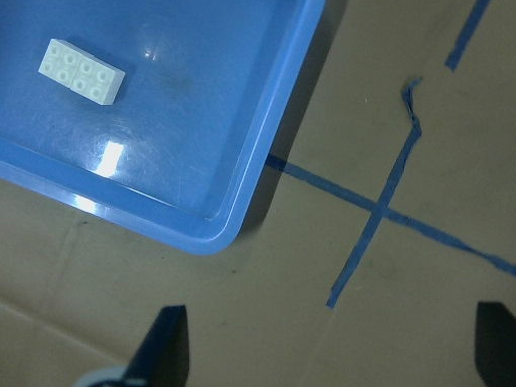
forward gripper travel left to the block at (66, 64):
10.1 in
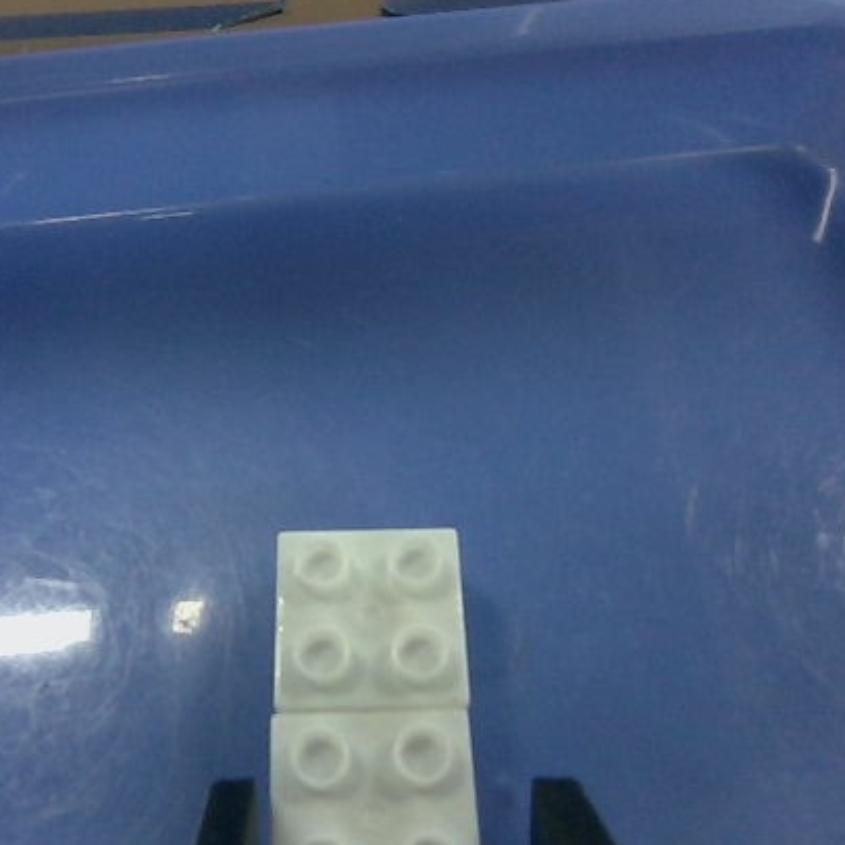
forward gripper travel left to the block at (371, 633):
0.3 in
